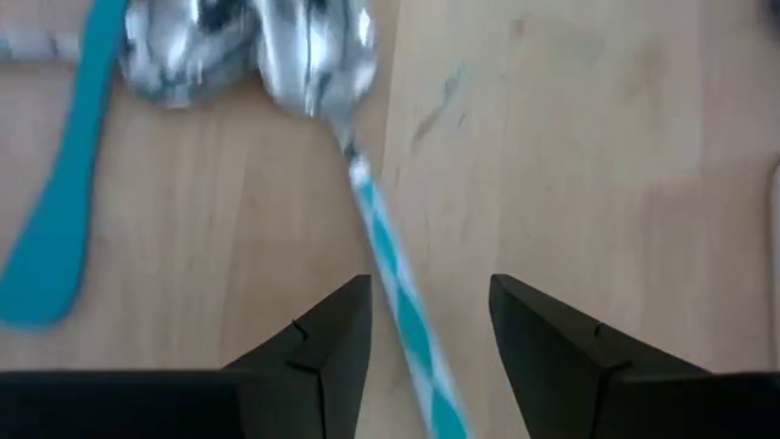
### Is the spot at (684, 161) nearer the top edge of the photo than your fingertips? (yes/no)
yes

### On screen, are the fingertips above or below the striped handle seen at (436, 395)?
above

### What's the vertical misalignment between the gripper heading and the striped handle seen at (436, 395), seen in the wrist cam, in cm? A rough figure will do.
5 down

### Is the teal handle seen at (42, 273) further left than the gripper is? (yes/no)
yes

